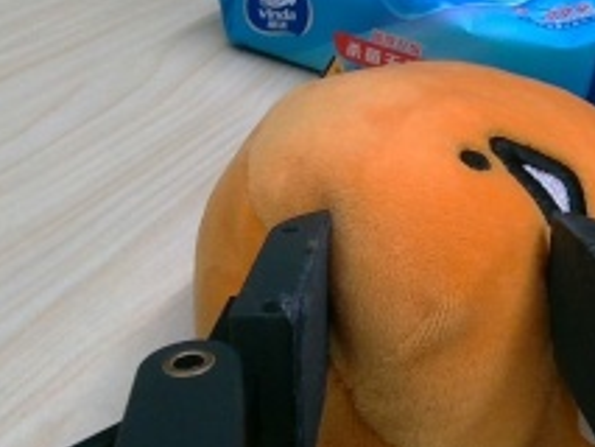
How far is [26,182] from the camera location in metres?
0.24

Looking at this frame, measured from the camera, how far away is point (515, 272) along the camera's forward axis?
0.290ft

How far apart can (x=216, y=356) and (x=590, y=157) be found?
0.261ft

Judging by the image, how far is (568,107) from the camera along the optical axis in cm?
12.5

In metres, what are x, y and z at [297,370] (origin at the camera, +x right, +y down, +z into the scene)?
(0.000, 0.017, 0.072)

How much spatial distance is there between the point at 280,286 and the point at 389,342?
0.02 m

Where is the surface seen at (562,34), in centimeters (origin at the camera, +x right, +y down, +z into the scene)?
(11.8, -8.4, 25.5)

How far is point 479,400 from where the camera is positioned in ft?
0.28

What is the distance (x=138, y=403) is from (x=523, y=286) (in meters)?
0.06

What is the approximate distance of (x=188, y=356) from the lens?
0.07m

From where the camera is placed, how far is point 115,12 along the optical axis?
1.142 feet

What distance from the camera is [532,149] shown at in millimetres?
104

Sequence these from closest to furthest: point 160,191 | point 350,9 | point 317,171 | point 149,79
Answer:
1. point 317,171
2. point 160,191
3. point 350,9
4. point 149,79

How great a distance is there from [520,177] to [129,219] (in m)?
0.17

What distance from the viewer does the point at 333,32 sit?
0.29 metres

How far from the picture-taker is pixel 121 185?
246 mm

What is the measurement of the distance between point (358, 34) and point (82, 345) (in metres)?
0.18

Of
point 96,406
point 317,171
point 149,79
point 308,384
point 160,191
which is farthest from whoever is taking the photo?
point 149,79

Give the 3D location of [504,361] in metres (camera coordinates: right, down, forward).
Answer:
(0.030, 0.020, 0.086)

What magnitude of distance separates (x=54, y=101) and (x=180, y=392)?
247 mm

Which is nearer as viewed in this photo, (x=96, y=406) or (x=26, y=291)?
(x=96, y=406)

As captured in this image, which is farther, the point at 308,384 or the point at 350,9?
the point at 350,9

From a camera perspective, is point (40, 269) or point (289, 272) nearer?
point (289, 272)
